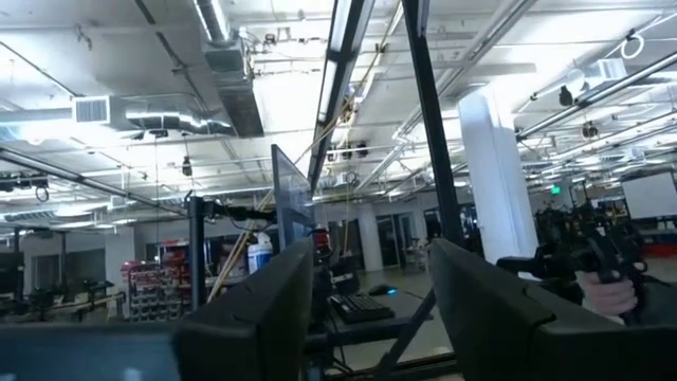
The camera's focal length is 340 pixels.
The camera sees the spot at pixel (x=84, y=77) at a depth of 2.8 metres.
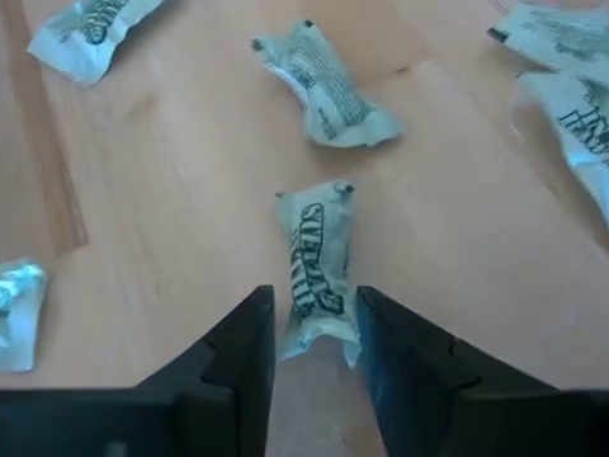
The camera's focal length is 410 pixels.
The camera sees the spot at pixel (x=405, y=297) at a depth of 0.1 metres.
